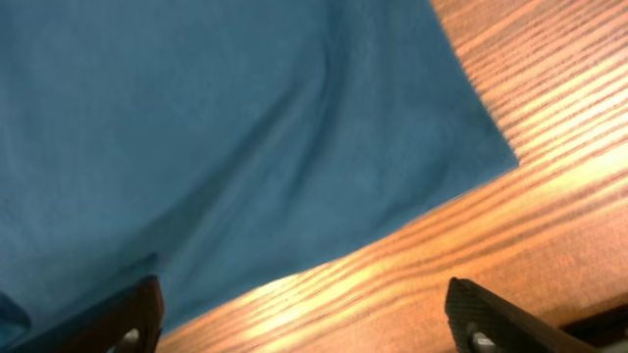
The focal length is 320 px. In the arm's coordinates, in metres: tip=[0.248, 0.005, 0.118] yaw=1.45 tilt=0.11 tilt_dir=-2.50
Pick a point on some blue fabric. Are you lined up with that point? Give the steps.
Blue fabric: pixel (236, 132)
Going straight down, the gripper lands at: (326, 163)
Gap right in the picture ≈ -0.062 m
Gap up in the picture ≈ 0.019 m
Picture right, in the arm's axes = (cos(yaw), sin(yaw)) = (cos(1.45), sin(1.45)) = (0.121, 0.993)
Picture up, in the arm's axes = (-sin(yaw), cos(yaw)) = (-0.993, 0.121)
Move = gap right · picture right + gap up · picture up = -0.062 · (0.121, 0.993) + 0.019 · (-0.993, 0.121) = (-0.026, -0.059) m
Goal = tip + move = (0.248, 0.005) + (-0.026, -0.059) = (0.222, -0.054) m
Distance to move = √((-0.026)² + (-0.059)²) = 0.064 m
Lined up (within 0.02 m)? 0.064 ≥ 0.02, so no
